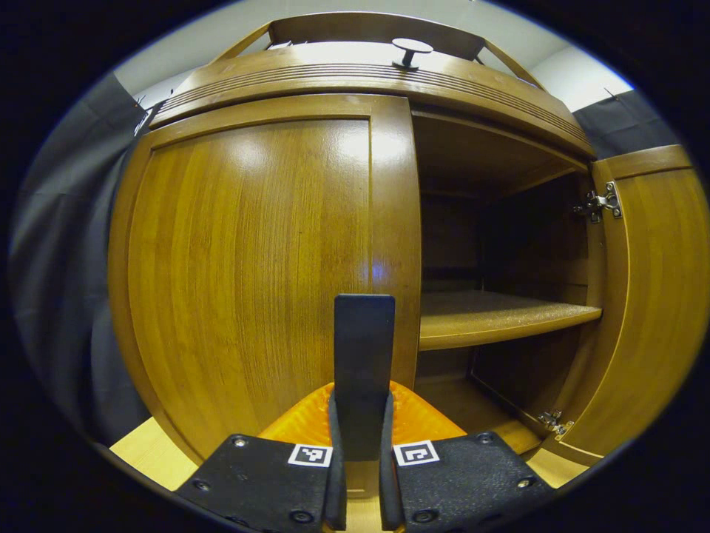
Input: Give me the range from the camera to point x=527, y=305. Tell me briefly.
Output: Relative to the camera, point x=527, y=305 sits at a depth of 267 mm.
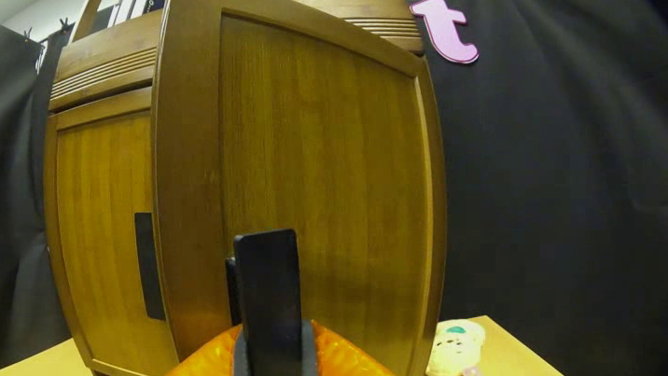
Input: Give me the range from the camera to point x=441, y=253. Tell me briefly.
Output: Relative to the camera, point x=441, y=253 sits at a depth of 318 mm.
